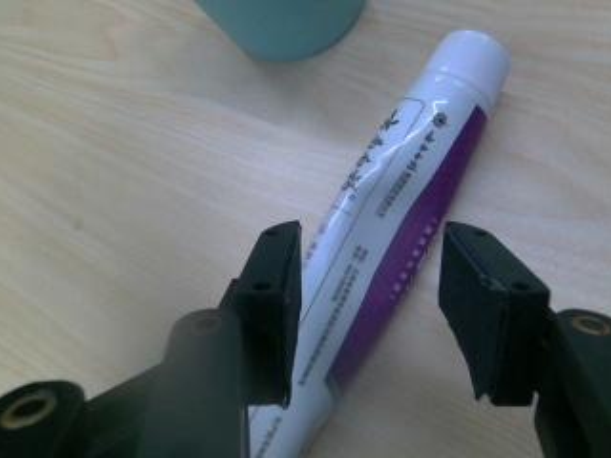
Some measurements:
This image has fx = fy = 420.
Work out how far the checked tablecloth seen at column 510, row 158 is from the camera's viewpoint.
I'd need a view that shows the checked tablecloth, and this one doesn't.
